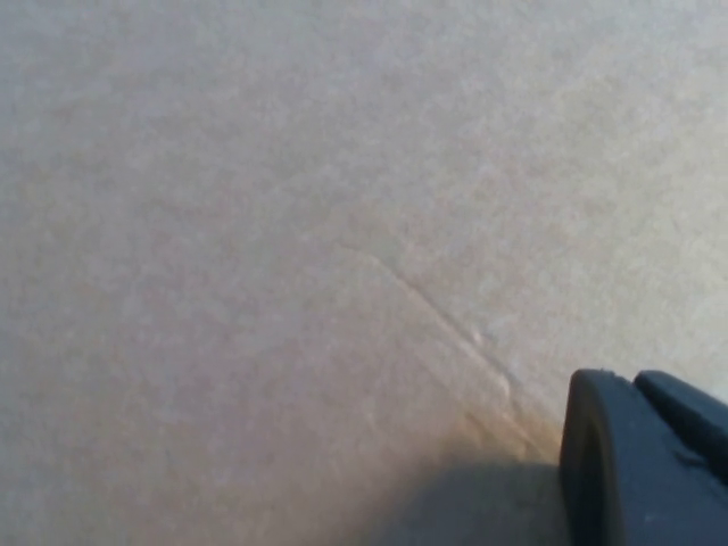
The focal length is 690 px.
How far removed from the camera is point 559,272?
0.474 feet

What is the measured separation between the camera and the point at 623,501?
0.079 m

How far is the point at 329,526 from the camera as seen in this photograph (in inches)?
4.49

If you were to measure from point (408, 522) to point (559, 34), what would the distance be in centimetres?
13.6

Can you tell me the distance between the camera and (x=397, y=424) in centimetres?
12.4

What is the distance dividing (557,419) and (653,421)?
3.0cm

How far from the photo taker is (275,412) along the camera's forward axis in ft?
0.403

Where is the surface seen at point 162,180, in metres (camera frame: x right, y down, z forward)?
(-0.043, -0.021, 0.148)

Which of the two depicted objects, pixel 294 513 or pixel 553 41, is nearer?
pixel 294 513

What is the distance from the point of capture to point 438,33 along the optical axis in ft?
0.597

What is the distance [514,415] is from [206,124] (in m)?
0.092

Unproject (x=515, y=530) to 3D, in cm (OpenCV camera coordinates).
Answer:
(2.5, 4.2, 11.6)

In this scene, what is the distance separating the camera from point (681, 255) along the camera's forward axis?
15.1 centimetres

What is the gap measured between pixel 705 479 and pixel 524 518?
38 millimetres

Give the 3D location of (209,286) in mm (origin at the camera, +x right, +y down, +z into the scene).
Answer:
(-30, 1, 135)

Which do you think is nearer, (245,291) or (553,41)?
(245,291)

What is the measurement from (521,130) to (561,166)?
0.013 metres

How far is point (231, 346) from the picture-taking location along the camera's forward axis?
5.07 inches

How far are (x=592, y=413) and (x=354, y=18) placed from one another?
123 mm

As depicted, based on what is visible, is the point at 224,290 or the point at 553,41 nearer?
the point at 224,290

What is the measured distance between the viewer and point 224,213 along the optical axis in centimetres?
14.5
